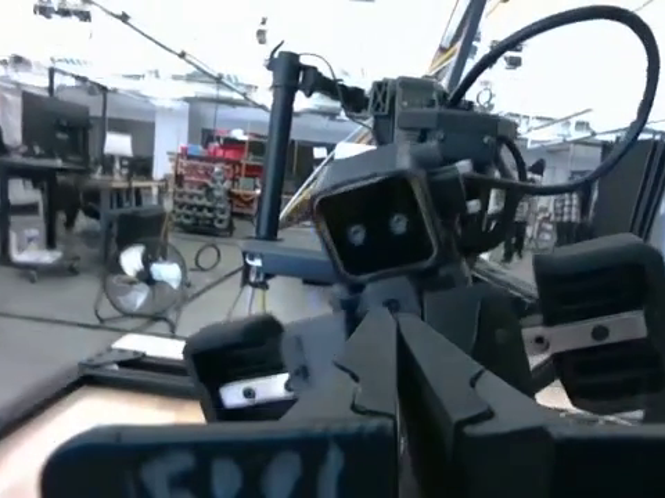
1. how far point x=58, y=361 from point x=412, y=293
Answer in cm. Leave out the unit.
270.8
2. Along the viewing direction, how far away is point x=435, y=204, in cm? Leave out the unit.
17.5
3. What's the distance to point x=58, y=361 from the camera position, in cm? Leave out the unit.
239.4
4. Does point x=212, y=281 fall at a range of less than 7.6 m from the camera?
Yes
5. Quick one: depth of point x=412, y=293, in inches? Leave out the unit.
7.1
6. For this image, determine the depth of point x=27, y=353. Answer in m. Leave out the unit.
2.451
